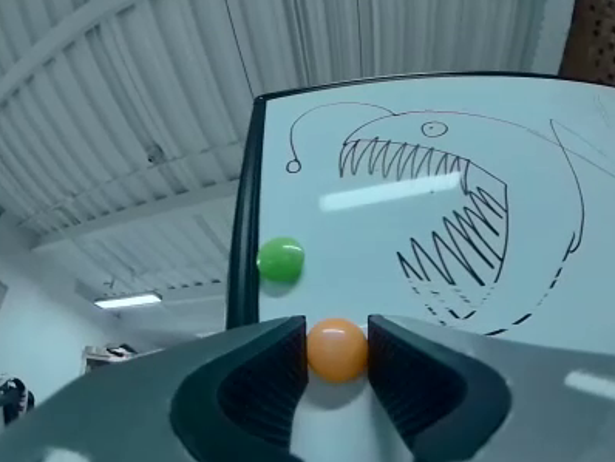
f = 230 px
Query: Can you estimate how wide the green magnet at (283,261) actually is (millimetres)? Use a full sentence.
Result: For the green magnet at (283,261), the width is 28 millimetres.
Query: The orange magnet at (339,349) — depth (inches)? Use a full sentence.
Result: Along the camera's viewing axis, the orange magnet at (339,349) is 3.9 inches out.
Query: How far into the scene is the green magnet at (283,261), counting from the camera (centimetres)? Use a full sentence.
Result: The camera is separated from the green magnet at (283,261) by 13.4 centimetres.
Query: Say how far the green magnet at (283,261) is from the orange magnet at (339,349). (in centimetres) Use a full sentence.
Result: Measured point to point, the green magnet at (283,261) and the orange magnet at (339,349) are 5.8 centimetres apart.
